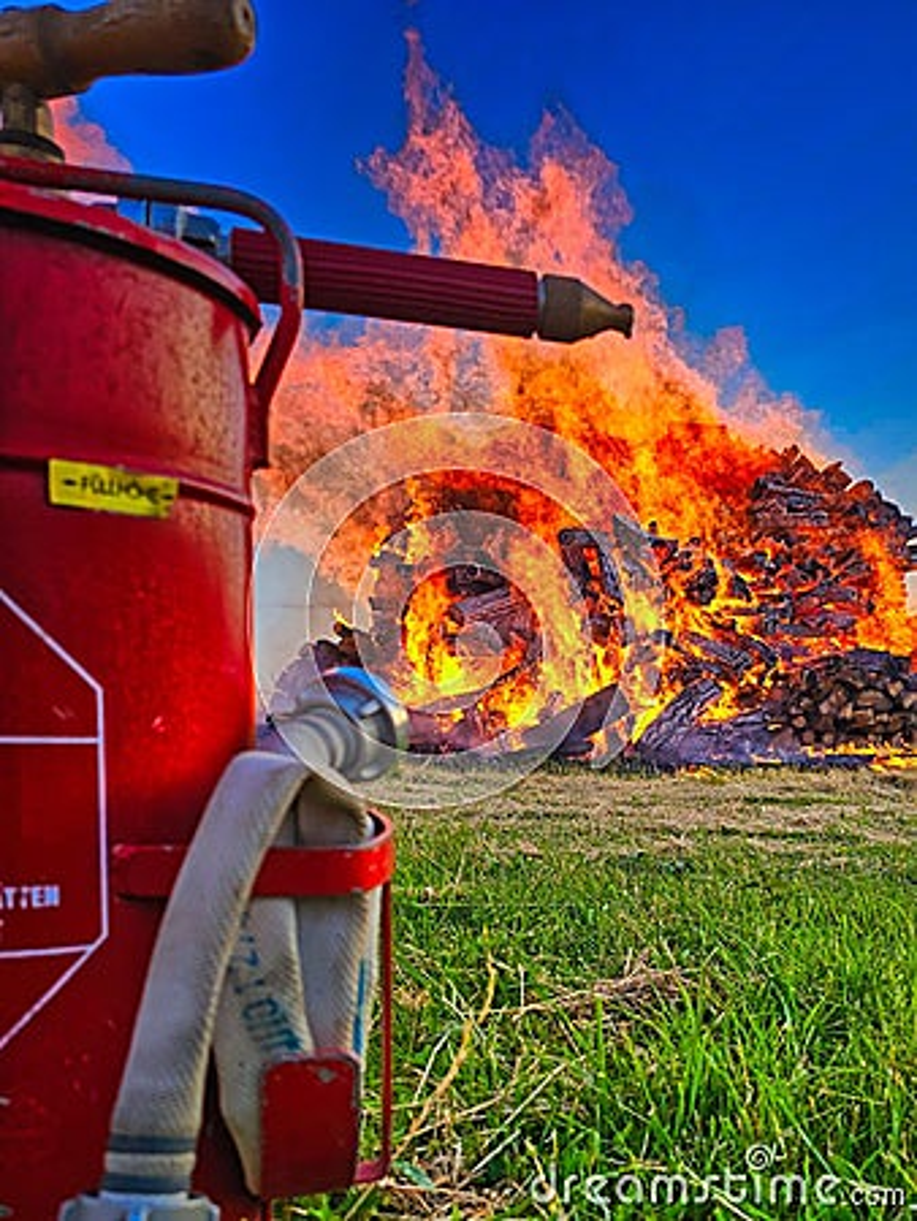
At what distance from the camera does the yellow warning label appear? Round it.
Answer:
85 centimeters
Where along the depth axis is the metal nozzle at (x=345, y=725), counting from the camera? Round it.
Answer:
91 centimeters
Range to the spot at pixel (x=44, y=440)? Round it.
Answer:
84 centimeters
